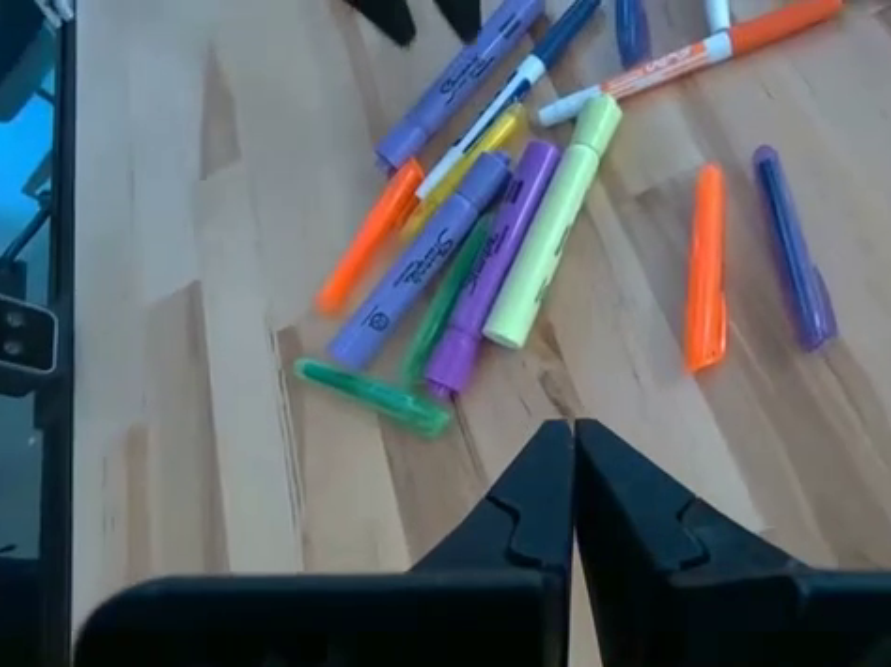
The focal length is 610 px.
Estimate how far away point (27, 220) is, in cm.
39.1
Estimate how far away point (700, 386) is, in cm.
23.0
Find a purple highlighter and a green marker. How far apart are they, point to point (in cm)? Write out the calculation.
Purple highlighter: pixel (452, 365), depth ≈ 25.2 cm
Green marker: pixel (517, 303), depth ≈ 25.1 cm
Offset across the image ≈ 3.7 cm
Depth offset = 25.2 - 25.1 = 0.1 cm
Straight-line distance = sqrt(offset across the image^2 + depth offset^2) = sqrt(3.7^2 + 0.1^2) = 3.7 cm
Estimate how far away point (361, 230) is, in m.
0.302
